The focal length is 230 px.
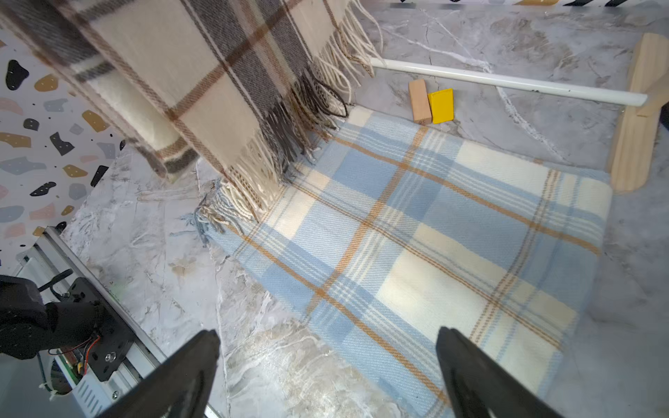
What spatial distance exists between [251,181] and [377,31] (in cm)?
37.1

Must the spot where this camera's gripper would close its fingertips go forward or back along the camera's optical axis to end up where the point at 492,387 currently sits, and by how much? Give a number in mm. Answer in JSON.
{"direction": "back", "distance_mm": 29}

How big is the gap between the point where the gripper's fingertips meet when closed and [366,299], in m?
0.200

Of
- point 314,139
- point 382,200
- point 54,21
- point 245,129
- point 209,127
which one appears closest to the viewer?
point 54,21

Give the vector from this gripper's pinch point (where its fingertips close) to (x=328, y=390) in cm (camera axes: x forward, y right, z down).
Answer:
(18.2, -0.2, 15.1)

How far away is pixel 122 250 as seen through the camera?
451 mm

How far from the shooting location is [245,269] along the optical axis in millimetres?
349

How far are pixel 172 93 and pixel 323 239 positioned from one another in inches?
8.84

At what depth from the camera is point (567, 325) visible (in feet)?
0.745

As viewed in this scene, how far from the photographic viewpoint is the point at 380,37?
0.452 m

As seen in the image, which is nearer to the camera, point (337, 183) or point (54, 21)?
point (54, 21)

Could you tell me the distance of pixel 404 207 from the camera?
30.7 centimetres

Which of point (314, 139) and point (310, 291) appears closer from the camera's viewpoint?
point (310, 291)

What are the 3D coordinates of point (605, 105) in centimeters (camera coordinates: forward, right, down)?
(29.8, 35.0, -12.1)

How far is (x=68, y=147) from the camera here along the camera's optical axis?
0.533 metres

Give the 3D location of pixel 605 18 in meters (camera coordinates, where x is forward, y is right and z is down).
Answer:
(0.337, 0.397, -0.253)

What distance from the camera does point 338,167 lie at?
35.7cm

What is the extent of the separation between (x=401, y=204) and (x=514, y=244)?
12.7 cm

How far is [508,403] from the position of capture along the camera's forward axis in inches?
2.38

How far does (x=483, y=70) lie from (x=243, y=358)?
0.529 meters

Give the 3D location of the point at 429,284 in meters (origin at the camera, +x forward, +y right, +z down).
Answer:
(0.269, 0.115, 0.082)

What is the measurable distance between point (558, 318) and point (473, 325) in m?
0.077

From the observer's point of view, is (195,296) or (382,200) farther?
(195,296)

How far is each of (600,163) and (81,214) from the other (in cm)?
91.9

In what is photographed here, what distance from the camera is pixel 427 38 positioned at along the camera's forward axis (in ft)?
1.372

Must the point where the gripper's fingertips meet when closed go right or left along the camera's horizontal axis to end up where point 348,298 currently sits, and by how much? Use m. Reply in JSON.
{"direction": "right", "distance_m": 0.022}

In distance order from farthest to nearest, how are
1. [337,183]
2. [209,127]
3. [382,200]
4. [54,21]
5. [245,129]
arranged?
[337,183] > [382,200] > [245,129] > [209,127] > [54,21]
